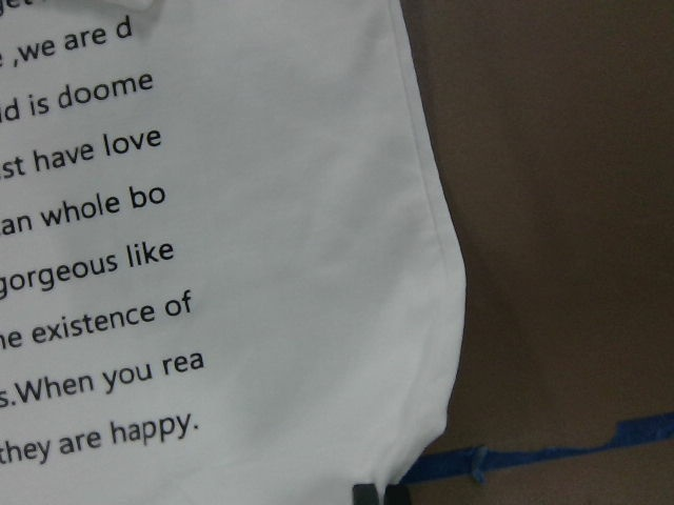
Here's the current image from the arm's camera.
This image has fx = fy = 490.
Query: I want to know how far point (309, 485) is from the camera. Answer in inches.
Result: 7.1 inches
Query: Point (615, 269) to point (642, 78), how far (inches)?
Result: 3.0 inches
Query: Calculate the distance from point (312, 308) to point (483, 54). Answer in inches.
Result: 4.7 inches
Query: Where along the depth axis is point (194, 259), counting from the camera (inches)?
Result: 7.5 inches
